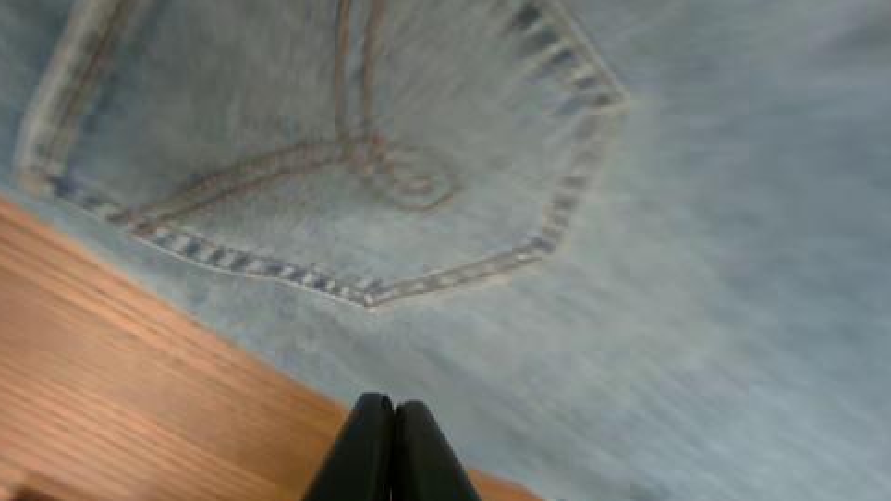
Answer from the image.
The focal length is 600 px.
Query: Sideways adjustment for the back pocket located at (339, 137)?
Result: left 17 millimeters
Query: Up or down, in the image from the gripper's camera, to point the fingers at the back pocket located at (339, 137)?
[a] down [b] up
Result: b
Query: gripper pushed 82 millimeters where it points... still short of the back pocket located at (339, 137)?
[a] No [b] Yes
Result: b
